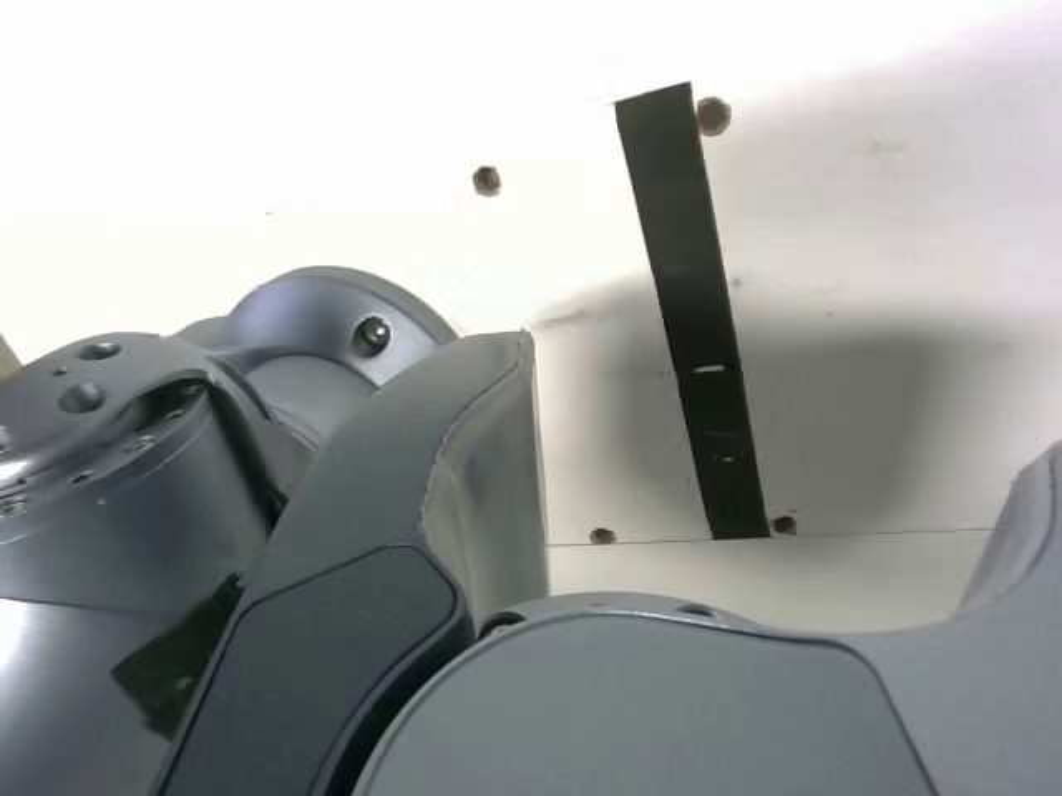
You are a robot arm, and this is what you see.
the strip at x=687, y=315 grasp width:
2.0cm.
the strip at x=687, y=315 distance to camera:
19.3cm.
